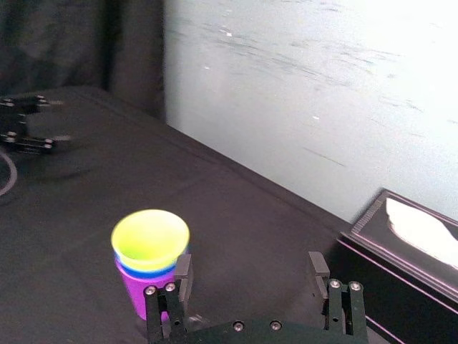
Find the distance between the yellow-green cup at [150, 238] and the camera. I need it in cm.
From the viewpoint of this photo, the yellow-green cup at [150, 238] is 27.4 centimetres away.
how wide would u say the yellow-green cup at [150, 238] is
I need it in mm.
The yellow-green cup at [150, 238] is roughly 66 millimetres across.
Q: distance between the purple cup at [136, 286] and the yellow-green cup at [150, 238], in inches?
Going straight from the purple cup at [136, 286] to the yellow-green cup at [150, 238] covers 1.9 inches.
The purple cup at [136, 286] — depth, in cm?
The estimated depth of the purple cup at [136, 286] from the camera is 24.1 centimetres.
